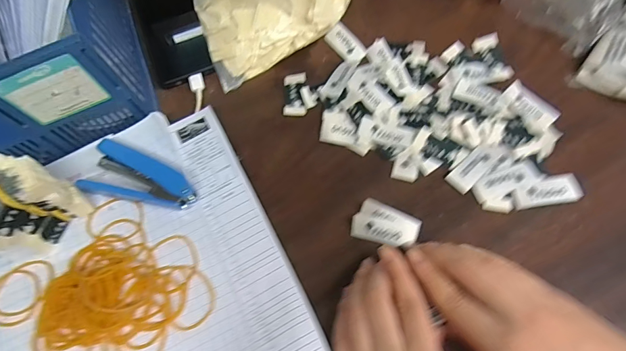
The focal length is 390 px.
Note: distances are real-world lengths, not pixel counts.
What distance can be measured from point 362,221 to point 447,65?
0.17 metres

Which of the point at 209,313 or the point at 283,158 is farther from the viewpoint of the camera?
the point at 283,158

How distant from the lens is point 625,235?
286mm

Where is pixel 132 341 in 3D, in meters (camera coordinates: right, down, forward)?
(-0.128, 0.117, 0.273)

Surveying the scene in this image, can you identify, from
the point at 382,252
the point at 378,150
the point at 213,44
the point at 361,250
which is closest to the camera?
the point at 382,252

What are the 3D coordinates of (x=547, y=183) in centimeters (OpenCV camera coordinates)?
(18.7, 0.7, 30.8)

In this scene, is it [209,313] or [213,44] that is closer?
[209,313]

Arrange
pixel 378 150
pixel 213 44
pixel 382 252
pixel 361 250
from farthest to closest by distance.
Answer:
1. pixel 213 44
2. pixel 378 150
3. pixel 361 250
4. pixel 382 252

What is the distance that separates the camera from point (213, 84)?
1.271 feet

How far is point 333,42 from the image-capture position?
39.0 cm

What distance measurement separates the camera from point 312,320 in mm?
278

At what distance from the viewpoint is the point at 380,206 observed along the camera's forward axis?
0.31 meters

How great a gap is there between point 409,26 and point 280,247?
26.1 centimetres

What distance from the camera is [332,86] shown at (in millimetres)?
366

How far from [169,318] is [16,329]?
0.11 meters

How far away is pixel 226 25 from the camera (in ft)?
1.23

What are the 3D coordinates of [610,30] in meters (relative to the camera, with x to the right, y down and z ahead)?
(0.254, -0.124, 0.330)

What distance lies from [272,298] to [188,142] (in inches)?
5.95

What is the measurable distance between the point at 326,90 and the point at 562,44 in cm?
22.4

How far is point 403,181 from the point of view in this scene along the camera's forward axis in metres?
0.33

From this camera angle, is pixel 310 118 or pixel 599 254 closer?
pixel 599 254

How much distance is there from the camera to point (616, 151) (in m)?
0.31

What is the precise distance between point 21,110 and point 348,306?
283mm
